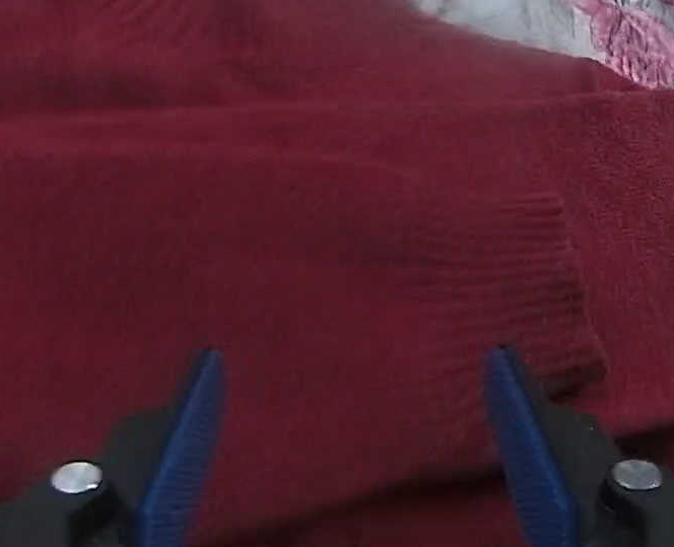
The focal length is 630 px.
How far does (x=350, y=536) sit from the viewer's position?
0.169 metres

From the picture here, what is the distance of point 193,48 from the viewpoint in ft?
0.697

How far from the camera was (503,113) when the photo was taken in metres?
0.252

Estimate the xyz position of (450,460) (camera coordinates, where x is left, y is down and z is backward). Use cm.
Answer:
(-3.5, 5.9, -18.6)

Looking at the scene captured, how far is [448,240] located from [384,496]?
0.092m

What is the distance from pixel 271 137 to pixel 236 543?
13.1cm

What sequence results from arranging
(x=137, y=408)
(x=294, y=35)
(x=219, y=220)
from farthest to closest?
(x=294, y=35) → (x=219, y=220) → (x=137, y=408)

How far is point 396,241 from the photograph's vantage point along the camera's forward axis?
20.9cm

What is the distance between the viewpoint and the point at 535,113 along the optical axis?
259 mm

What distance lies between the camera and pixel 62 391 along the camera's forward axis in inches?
6.05

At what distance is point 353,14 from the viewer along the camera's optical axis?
0.820 ft

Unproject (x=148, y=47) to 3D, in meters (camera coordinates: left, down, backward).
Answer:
(0.068, -0.080, -0.205)

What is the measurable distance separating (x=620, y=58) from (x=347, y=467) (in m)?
0.271

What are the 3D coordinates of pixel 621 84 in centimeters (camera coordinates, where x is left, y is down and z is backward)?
(-15.0, -9.6, -29.1)

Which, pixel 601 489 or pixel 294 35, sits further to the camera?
pixel 294 35

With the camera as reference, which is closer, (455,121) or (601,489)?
(601,489)

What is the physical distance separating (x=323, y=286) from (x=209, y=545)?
0.086m

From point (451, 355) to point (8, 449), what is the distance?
137 millimetres

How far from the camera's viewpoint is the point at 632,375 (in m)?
0.224

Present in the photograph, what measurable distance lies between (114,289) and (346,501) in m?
0.089

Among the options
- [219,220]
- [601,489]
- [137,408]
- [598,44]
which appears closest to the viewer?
[601,489]

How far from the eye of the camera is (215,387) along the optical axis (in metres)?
0.112

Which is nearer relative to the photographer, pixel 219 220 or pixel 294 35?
pixel 219 220
